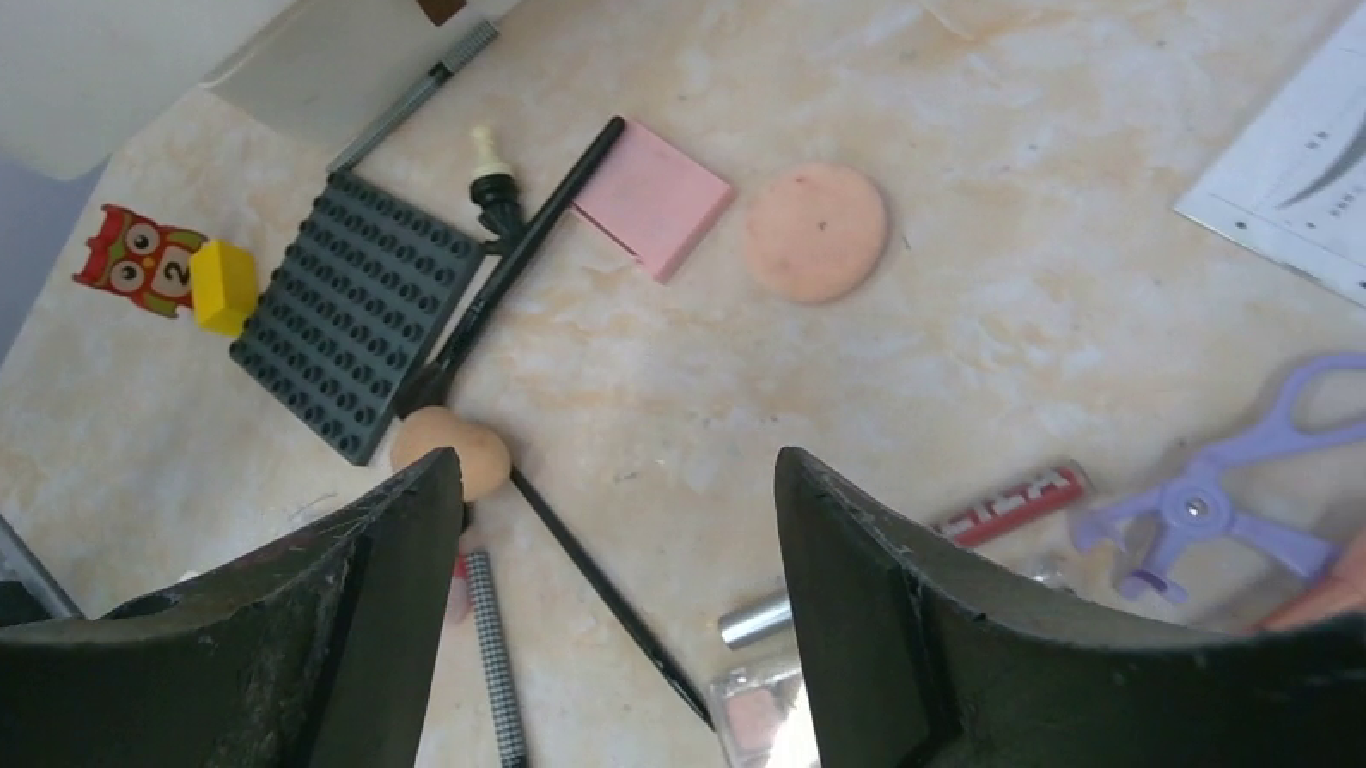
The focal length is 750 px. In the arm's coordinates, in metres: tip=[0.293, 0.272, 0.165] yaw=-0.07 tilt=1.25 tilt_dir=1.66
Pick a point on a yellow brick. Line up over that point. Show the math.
Yellow brick: at (225, 270)
Going straight down, the gripper lands at: (795, 539)
Error right in the picture: about -0.316 m
Error up in the picture: about 0.165 m
Picture right, in the arm's axes = (cos(yaw), sin(yaw)) = (cos(-0.07), sin(-0.07)) = (0.998, -0.070)
Picture up, in the arm's axes = (-sin(yaw), cos(yaw)) = (0.070, 0.998)
Move = error right * picture right + error up * picture up = -0.316 * (0.998, -0.070) + 0.165 * (0.070, 0.998) = (-0.304, 0.187) m
New position = tip + move = (0.293, 0.272) + (-0.304, 0.187) = (-0.011, 0.459) m
Length of the move = sqrt((-0.304)^2 + 0.187^2) = 0.357 m
Lined up before moving (within 0.02 m)? 0.357 >= 0.02, so no
